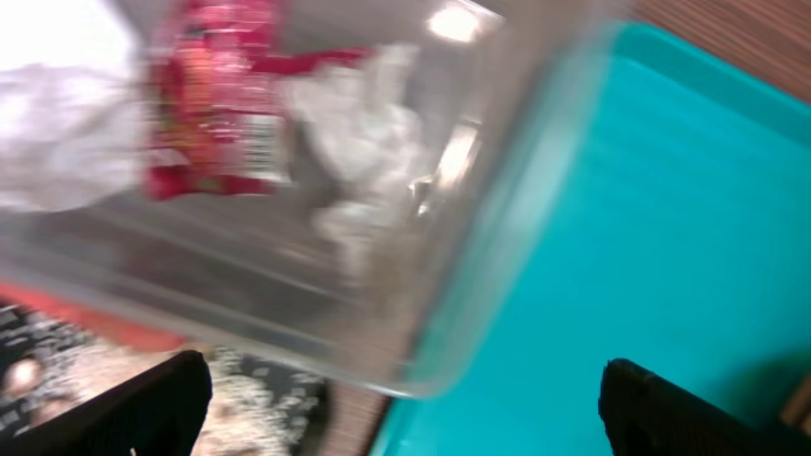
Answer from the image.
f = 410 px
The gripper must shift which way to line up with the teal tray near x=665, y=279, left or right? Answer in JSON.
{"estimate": "right"}
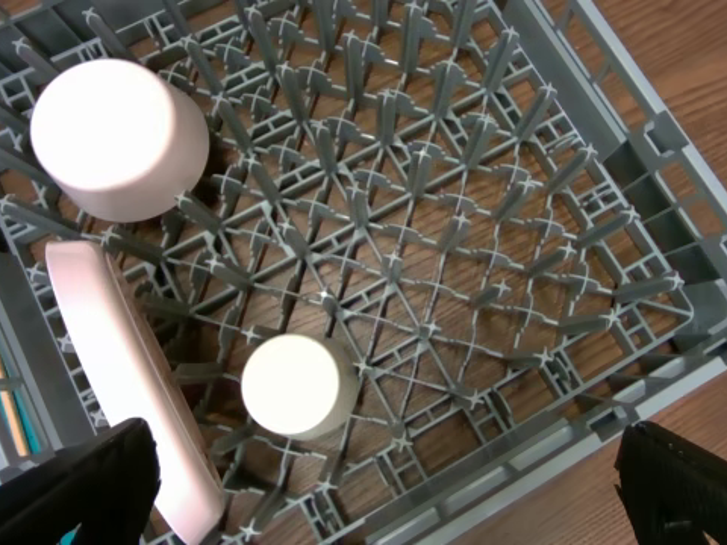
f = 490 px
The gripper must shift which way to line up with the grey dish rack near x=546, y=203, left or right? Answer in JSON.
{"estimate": "right"}
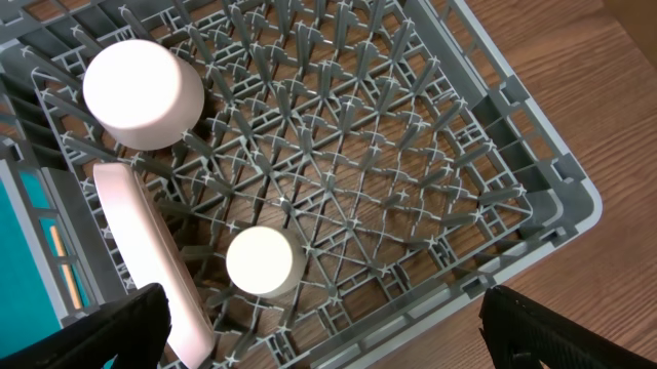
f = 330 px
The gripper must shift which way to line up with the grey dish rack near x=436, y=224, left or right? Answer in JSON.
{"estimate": "right"}
